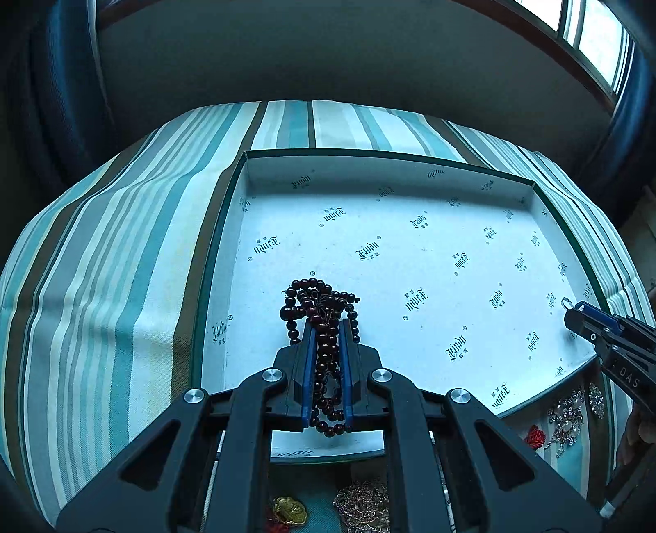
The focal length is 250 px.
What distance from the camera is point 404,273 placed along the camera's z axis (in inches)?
6.71

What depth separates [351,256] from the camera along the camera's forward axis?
0.575 feet

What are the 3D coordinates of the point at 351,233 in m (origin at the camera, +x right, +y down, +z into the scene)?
(0.018, -0.024, 0.188)

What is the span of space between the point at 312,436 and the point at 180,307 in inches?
4.46

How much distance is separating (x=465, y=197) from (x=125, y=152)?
0.540 meters

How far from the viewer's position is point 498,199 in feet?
0.765

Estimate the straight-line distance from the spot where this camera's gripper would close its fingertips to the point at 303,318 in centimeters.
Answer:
2.0

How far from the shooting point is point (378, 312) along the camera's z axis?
0.499ft

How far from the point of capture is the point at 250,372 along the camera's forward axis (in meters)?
0.125

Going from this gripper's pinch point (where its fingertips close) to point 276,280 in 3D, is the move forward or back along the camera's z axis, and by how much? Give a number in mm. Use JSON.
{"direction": "forward", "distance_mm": 30}

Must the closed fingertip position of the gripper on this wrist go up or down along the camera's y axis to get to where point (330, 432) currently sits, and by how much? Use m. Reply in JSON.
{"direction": "down", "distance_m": 0.044}

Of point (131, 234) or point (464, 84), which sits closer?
point (131, 234)

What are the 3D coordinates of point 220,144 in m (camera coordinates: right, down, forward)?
(-0.147, -0.167, 0.296)

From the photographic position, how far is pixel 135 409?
10.1cm

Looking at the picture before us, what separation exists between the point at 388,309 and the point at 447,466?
10.7 cm

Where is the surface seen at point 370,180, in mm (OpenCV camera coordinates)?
(39, -78, 217)

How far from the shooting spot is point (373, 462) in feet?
0.333

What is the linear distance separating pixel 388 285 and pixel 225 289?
0.344 feet

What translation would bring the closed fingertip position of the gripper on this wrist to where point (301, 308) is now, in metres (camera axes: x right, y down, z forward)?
(-0.013, -0.012, 0.001)

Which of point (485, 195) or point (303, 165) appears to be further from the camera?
point (485, 195)

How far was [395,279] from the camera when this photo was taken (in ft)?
0.549

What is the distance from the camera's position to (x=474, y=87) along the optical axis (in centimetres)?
52.2

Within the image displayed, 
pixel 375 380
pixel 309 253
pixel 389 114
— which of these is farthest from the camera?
pixel 389 114

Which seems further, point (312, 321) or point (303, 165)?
point (303, 165)

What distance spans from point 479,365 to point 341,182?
18.3cm

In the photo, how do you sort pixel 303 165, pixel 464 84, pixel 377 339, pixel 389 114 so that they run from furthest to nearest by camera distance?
pixel 464 84
pixel 389 114
pixel 303 165
pixel 377 339

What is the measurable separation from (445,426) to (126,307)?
0.650 ft
